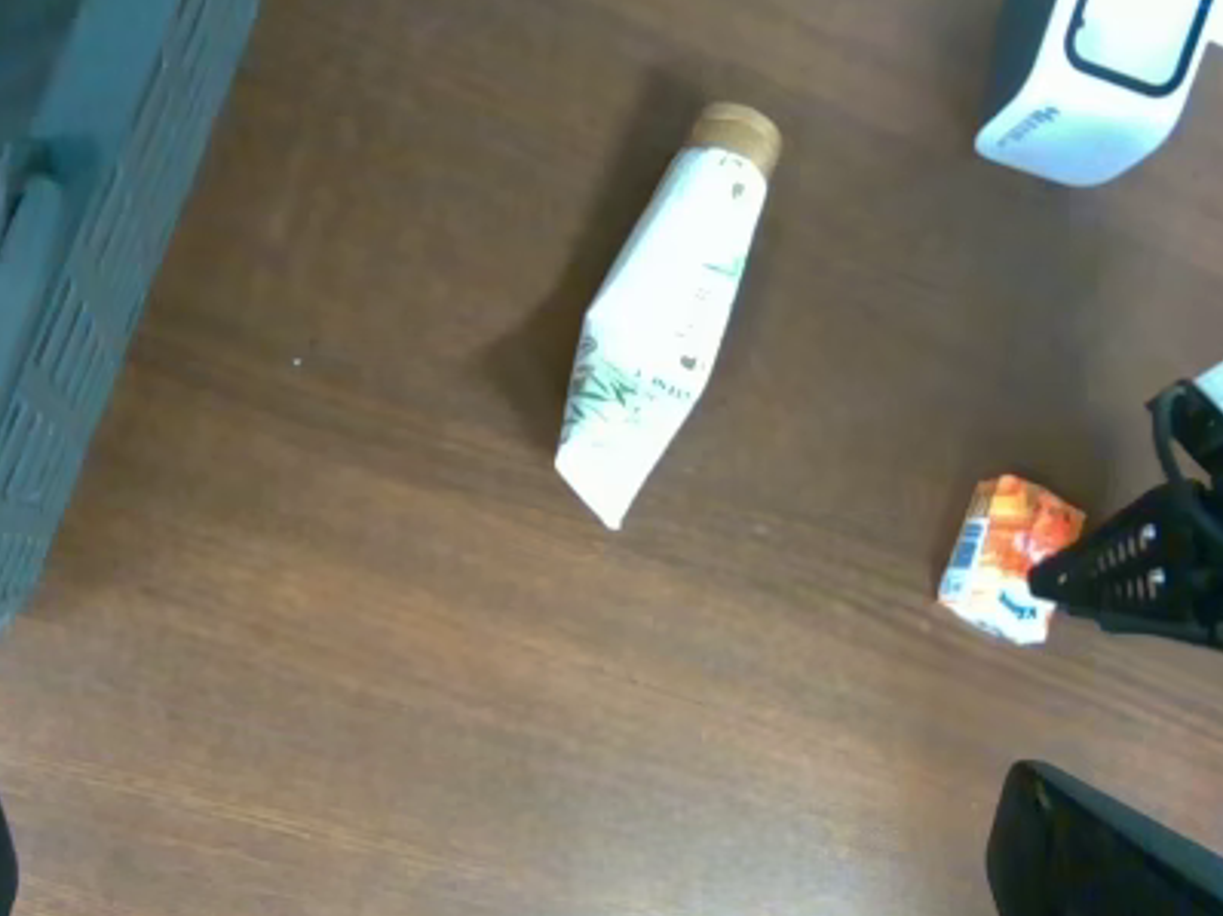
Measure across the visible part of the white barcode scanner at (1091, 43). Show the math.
Physical span: about 10.2 cm
Opposite edges: (1001, 22), (1195, 69)
Span in the image = sqrt((1195 - 1001)^2 + (69 - 22)^2) = 200 px
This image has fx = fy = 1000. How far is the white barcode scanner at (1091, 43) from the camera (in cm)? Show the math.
Depth = focal length * physical span / span in the image = 1000 * 10.2 / 200 = 51.0 cm
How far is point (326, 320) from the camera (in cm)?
48.3
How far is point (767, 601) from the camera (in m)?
0.513
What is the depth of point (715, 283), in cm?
48.5
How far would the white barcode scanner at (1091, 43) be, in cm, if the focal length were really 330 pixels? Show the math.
Depth = focal length * physical span / span in the image = 330 * 10.2 / 200 = 16.8 cm
